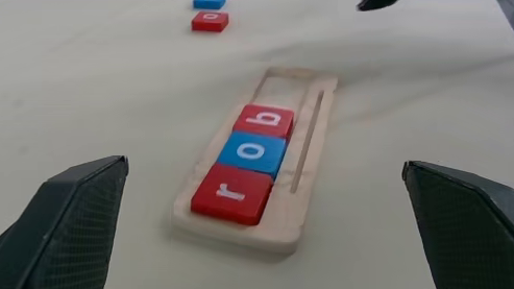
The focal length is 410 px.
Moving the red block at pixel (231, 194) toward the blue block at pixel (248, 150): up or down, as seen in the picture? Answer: Up
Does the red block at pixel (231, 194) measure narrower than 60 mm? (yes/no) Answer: Yes
